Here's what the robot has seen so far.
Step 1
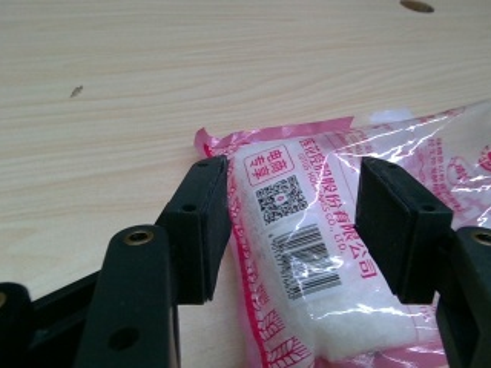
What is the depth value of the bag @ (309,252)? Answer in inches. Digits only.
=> 5.5
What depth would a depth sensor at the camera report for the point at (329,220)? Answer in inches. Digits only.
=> 5.8
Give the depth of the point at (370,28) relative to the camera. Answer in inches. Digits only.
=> 15.4
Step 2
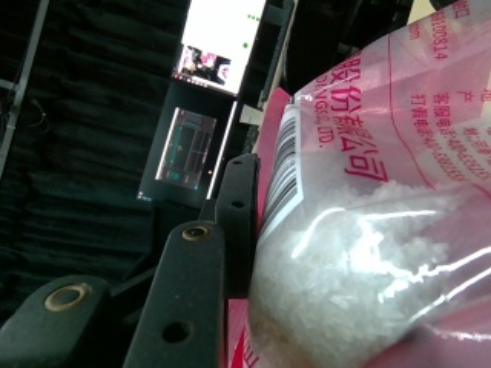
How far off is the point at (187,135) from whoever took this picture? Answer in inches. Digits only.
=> 71.4
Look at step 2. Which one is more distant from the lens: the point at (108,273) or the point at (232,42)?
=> point at (108,273)
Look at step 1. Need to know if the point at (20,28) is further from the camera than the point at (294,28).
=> No
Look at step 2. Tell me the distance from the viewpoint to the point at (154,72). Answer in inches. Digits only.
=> 91.4
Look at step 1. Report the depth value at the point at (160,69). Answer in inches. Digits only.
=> 11.4
